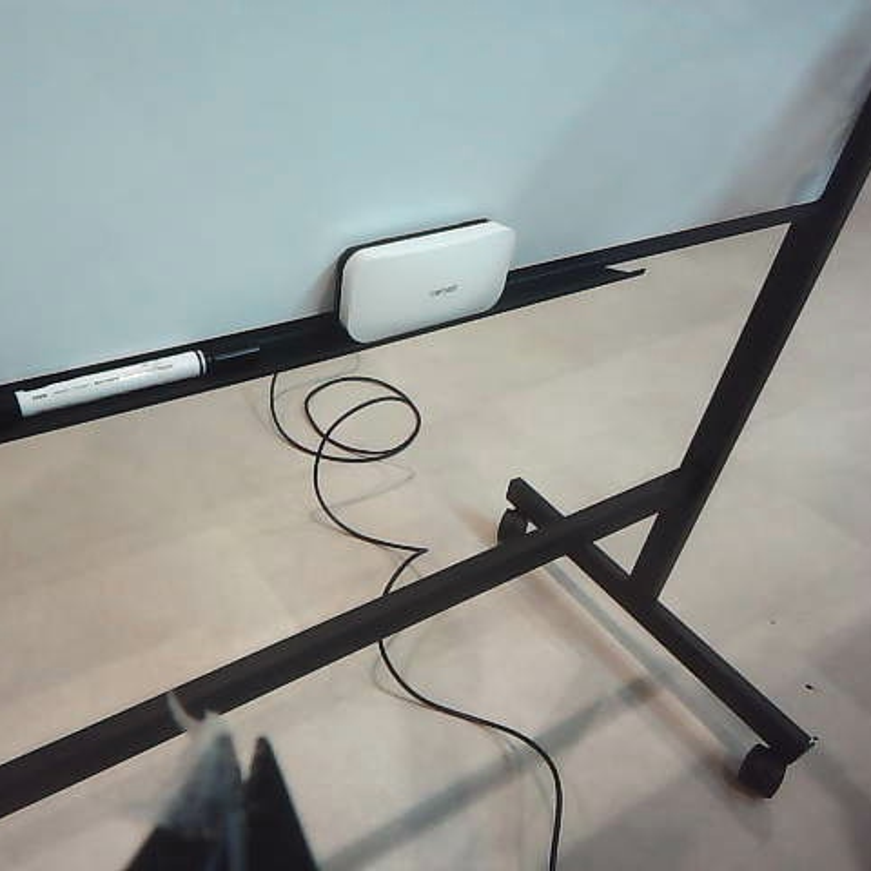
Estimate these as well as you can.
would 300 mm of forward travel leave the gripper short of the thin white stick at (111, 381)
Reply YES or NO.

YES

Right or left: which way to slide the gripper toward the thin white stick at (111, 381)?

Left

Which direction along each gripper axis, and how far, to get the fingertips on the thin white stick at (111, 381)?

112 mm left, then 119 mm down, then 358 mm forward

